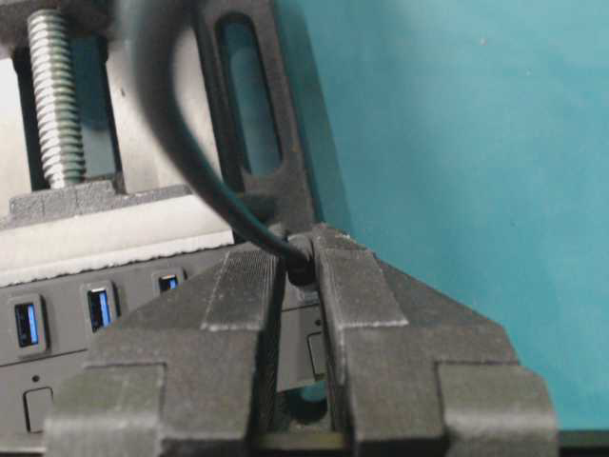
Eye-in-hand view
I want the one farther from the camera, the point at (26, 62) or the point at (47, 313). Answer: point at (26, 62)
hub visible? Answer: Yes.
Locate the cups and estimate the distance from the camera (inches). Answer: Cups not visible.
